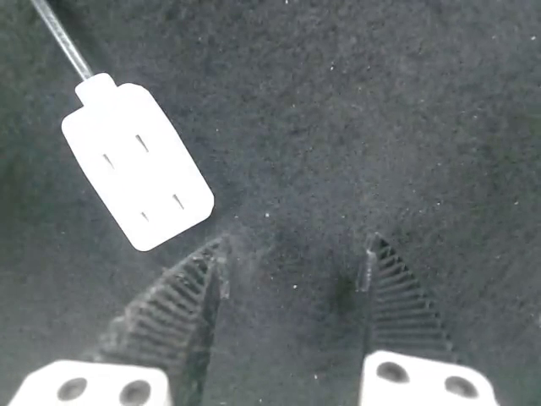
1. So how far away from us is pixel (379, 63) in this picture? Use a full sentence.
Measured from the camera, pixel (379, 63) is 0.137 m away.
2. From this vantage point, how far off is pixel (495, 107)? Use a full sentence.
From where the picture was taken, pixel (495, 107) is about 0.143 m away.
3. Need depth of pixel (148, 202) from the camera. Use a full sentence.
The distance between the lens and pixel (148, 202) is 0.134 m.
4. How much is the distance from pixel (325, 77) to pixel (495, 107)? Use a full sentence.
Pixel (325, 77) and pixel (495, 107) are 0.065 m apart.
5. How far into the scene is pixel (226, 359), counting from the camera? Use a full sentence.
Pixel (226, 359) sits 0.158 m from the camera.
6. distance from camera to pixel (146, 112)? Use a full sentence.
Seen from the camera, pixel (146, 112) lies at a depth of 0.131 m.
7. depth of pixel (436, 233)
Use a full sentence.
Looking through the camera, pixel (436, 233) is about 0.152 m away.
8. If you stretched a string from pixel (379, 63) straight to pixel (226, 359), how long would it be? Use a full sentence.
As the crow flies, pixel (379, 63) to pixel (226, 359) is 0.129 m.
